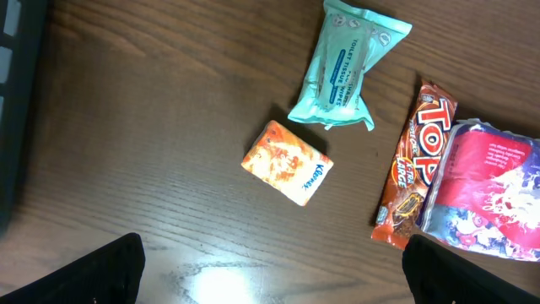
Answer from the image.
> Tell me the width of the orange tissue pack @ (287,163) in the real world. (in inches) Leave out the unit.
2.0
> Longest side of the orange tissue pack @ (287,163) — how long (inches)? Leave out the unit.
2.9
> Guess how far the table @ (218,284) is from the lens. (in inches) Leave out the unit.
11.4
